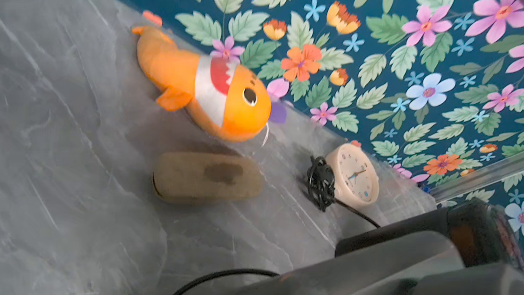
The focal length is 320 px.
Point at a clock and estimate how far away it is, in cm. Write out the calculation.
Pixel: (357, 188)
Edges: (346, 143), (361, 207)
Apparent size = √((361 - 346)² + (207 - 143)²) = 66 px
Actual size ≈ 12.5 cm
Depth = focal length · actual size / apparent size = 320 · 12.5 / 66 = 60.6 cm
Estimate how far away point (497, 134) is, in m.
0.734
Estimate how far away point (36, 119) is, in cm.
34.4
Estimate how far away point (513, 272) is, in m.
0.136
